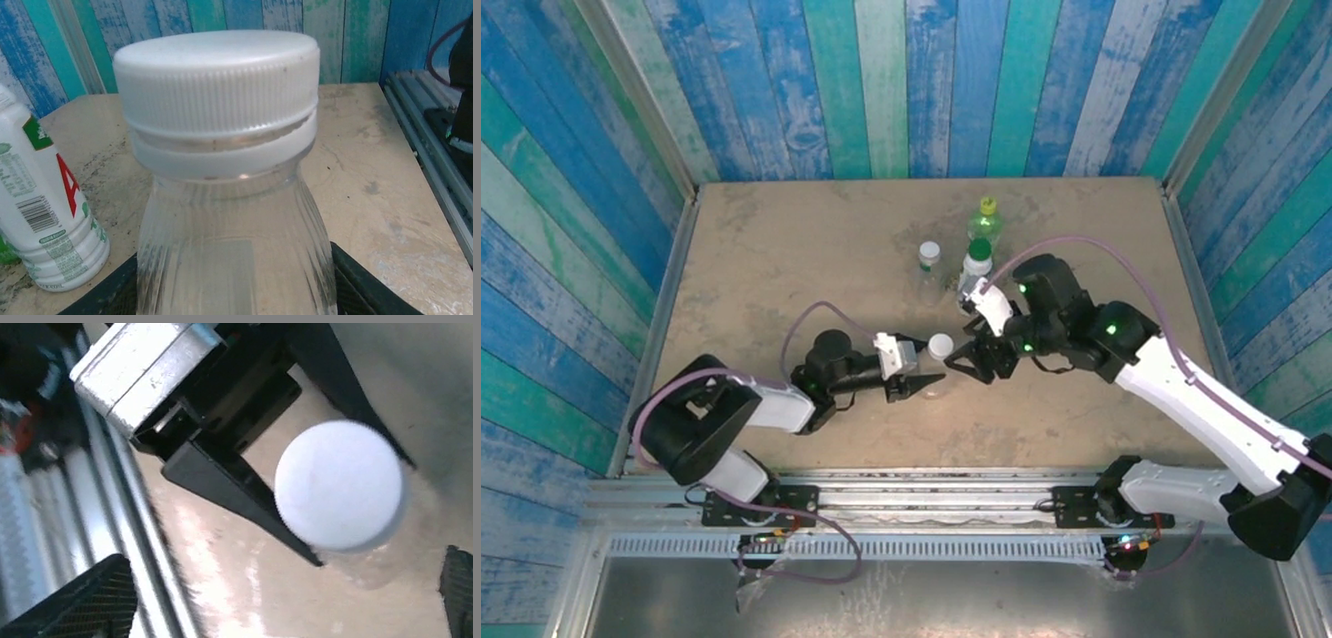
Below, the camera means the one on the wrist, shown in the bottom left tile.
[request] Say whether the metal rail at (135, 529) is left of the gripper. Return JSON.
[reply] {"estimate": true}
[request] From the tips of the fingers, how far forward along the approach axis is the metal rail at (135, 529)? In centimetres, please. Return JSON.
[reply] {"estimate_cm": 21.7}
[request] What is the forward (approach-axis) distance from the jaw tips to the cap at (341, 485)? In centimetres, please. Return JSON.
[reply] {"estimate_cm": 3.6}
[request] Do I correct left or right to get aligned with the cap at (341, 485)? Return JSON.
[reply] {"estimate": "right"}
